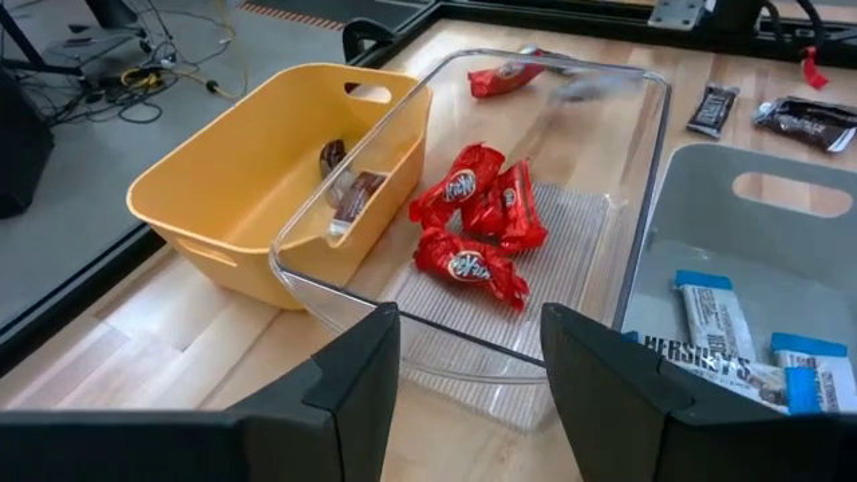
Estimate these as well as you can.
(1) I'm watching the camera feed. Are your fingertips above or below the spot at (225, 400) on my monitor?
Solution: In the frame, the fingertips are above the spot at (225, 400).
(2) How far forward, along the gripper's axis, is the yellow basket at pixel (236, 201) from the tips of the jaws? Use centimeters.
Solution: 24.4 cm along the approach axis.
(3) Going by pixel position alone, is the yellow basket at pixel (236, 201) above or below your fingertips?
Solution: In the picture, the yellow basket at pixel (236, 201) is above the fingertips.
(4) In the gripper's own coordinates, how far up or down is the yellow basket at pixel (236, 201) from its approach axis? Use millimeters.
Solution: It's 31 mm down.
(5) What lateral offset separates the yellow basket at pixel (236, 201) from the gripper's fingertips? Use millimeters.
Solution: My estimate is 170 mm to the left.
